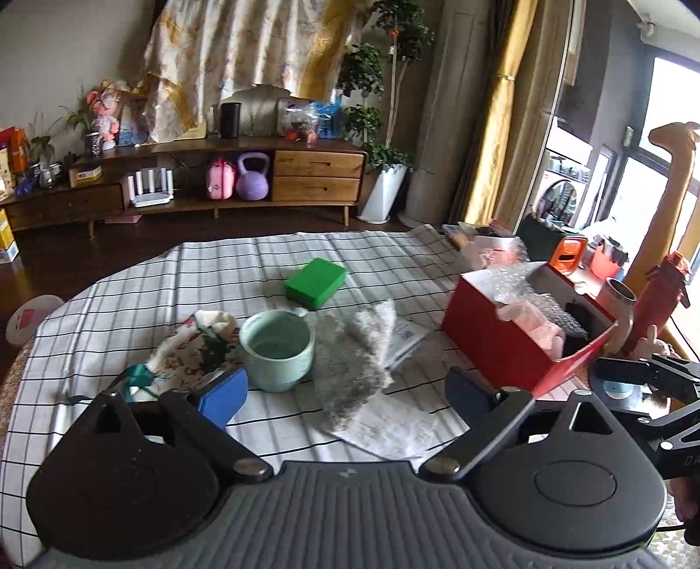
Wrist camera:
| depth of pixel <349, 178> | 172 cm |
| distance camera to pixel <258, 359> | 33 cm |
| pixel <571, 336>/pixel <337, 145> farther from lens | pixel <337, 145> |
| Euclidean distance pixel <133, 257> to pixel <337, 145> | 124 cm |
